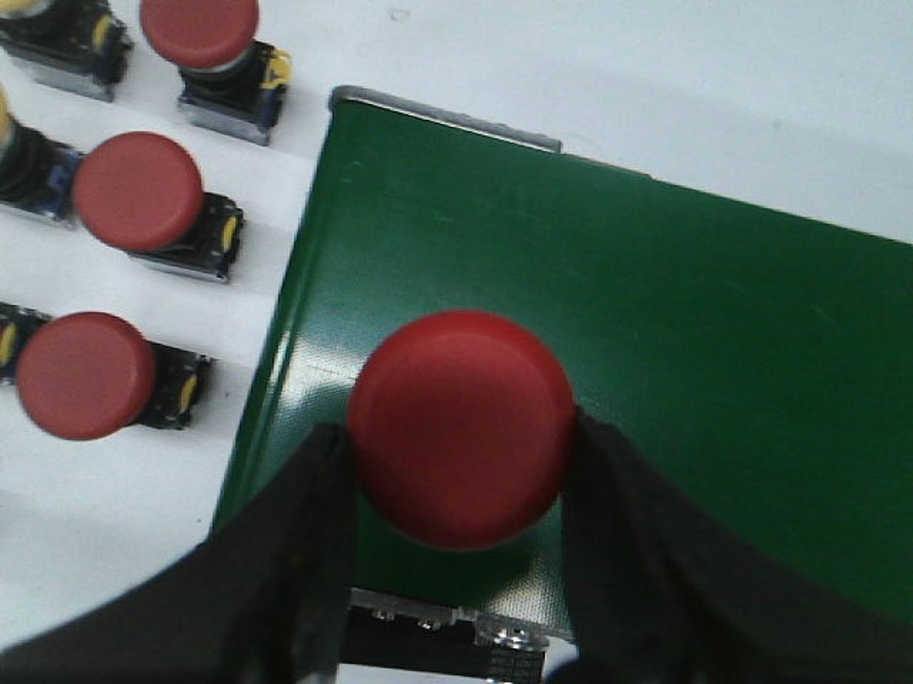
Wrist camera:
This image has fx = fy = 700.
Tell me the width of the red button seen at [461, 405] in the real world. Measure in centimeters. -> 3.9 cm
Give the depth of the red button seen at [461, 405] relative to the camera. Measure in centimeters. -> 12.0 cm
